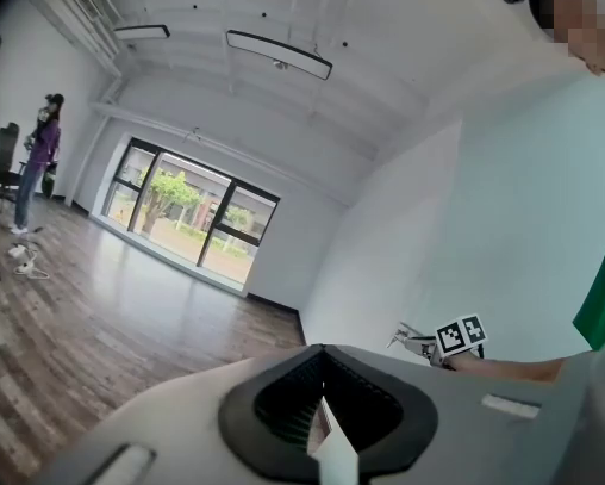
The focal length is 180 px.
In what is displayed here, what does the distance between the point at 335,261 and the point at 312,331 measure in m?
1.059

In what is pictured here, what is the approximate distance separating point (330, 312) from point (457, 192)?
5.570 feet

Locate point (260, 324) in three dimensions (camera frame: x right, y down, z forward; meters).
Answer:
(-0.622, 1.160, 2.399)

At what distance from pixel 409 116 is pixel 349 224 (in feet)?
6.485

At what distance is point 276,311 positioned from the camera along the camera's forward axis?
305.8 cm

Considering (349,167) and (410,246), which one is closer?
(410,246)

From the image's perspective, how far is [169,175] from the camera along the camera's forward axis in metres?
3.363

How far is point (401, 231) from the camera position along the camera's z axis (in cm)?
131.2

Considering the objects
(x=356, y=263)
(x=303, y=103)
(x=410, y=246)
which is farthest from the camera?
(x=303, y=103)

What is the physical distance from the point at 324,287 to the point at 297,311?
99.6 cm

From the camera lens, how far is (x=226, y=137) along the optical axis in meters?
2.966

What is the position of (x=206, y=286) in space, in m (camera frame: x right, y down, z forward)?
(-1.670, 0.735, 2.910)

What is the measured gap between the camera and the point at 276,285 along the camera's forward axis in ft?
10.458

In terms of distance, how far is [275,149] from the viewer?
3074 mm

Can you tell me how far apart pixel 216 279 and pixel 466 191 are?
3.581 metres

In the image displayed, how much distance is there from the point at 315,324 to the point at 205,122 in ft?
12.961

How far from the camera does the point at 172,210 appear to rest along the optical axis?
3.381 metres

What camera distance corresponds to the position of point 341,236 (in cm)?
290.3

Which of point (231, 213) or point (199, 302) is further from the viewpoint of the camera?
point (231, 213)

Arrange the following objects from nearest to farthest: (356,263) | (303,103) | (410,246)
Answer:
(410,246) → (356,263) → (303,103)

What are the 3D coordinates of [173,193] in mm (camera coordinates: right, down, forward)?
(-2705, -1048, 3380)

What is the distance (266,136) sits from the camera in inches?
120.23
